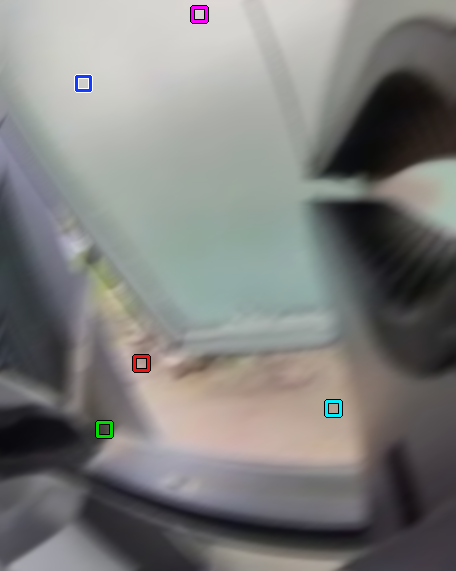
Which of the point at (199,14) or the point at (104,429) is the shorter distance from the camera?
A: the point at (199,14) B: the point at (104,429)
A: the point at (199,14)
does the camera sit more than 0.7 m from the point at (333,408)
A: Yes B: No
A: Yes
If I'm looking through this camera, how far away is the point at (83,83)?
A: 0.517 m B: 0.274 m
B: 0.274 m
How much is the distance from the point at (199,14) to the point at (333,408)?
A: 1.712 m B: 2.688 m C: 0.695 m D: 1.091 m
A: 1.712 m
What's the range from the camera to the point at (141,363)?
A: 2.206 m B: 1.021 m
A: 2.206 m
